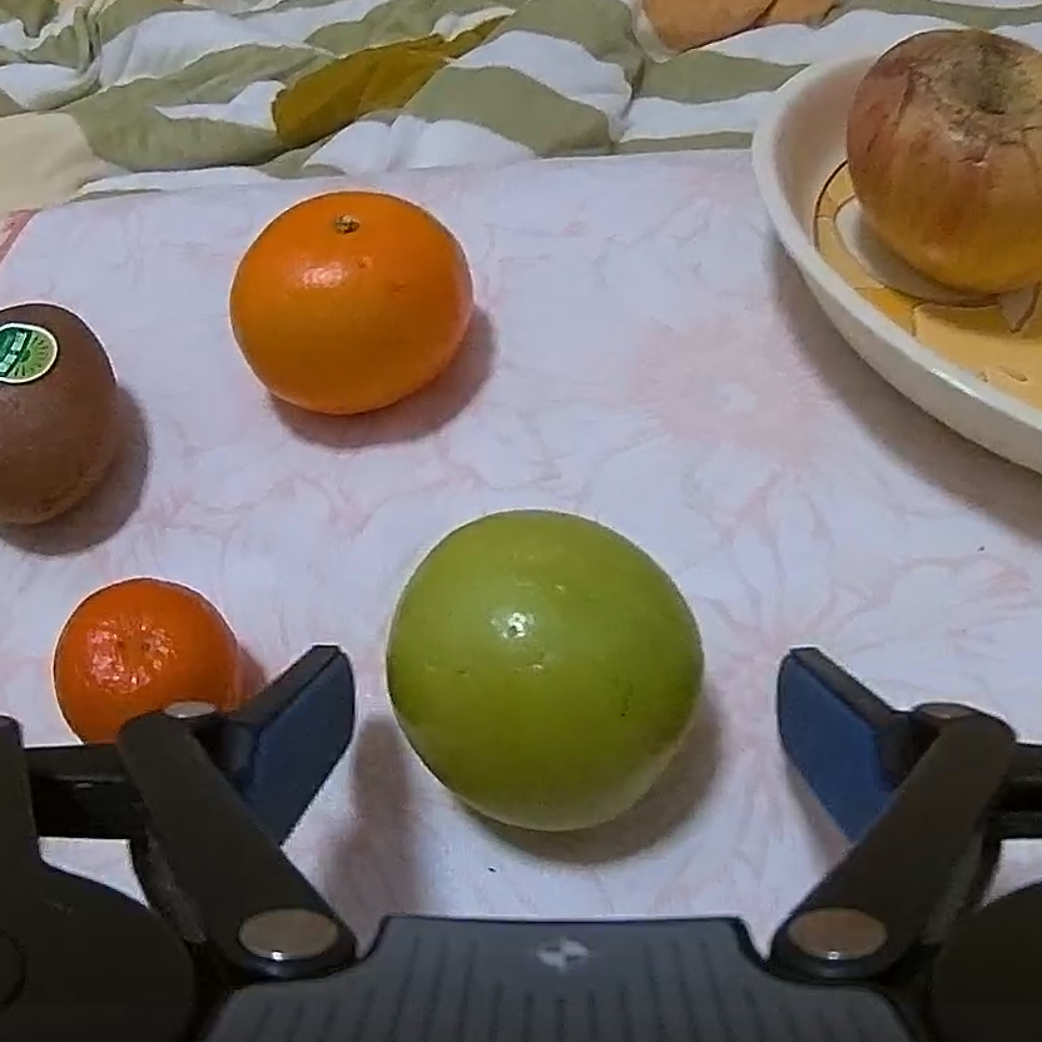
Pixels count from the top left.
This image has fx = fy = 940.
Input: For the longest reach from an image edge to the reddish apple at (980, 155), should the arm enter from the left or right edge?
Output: Left.
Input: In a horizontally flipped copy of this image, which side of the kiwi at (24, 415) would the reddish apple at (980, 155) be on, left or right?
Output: Left.
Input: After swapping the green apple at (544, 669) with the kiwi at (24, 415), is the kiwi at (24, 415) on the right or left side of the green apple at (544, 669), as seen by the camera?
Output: Right.
